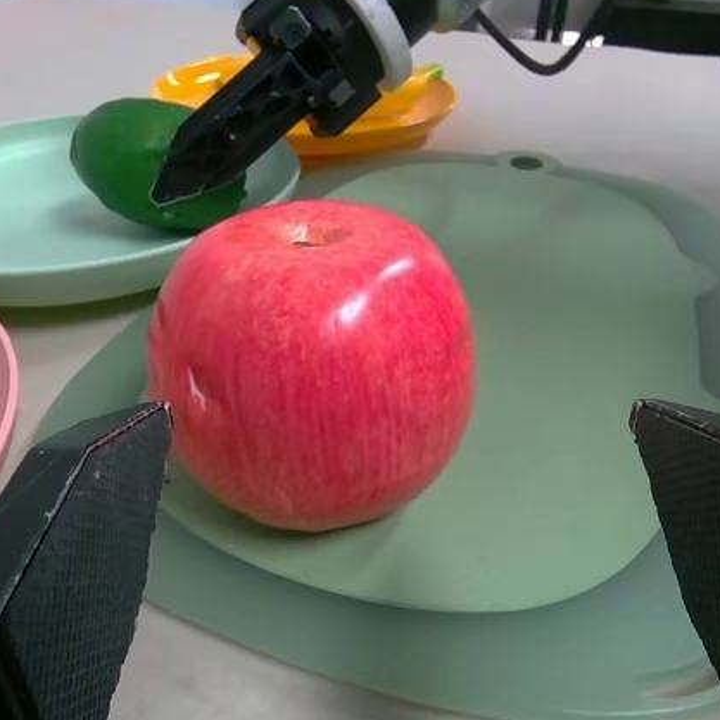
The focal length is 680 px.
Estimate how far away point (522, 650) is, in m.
0.143
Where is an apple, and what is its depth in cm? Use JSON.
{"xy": [313, 361], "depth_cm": 13.2}
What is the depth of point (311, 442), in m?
0.137
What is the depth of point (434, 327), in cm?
14.4
